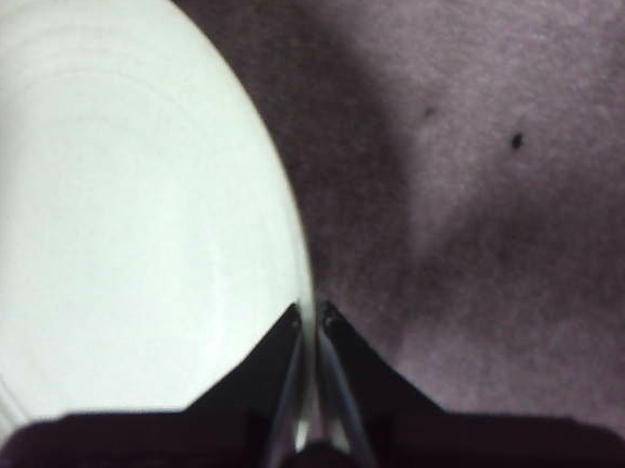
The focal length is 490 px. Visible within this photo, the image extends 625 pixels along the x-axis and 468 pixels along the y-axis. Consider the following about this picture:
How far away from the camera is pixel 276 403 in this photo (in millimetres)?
84

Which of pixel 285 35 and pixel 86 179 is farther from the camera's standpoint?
pixel 86 179

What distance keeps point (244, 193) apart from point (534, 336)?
0.090 m

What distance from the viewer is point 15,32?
0.531 feet

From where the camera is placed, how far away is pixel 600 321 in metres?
0.120

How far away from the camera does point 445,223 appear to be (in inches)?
5.21

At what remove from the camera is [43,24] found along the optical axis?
0.159 meters

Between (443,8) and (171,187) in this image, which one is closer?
(443,8)

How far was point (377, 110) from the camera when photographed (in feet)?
0.450

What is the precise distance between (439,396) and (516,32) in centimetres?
9.8

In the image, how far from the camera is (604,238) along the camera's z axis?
118 millimetres

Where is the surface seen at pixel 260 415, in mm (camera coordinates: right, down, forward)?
(-8, 27, 75)

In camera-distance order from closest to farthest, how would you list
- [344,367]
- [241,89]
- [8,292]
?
[344,367] < [241,89] < [8,292]

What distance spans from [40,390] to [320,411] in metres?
0.125

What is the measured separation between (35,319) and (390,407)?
0.498 feet

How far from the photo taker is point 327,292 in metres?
0.147

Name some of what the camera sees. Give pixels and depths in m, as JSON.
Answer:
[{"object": "mint-green plate", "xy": [118, 235], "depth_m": 0.168}]

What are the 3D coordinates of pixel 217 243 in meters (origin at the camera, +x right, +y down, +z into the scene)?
(-0.030, 0.003, 0.156)
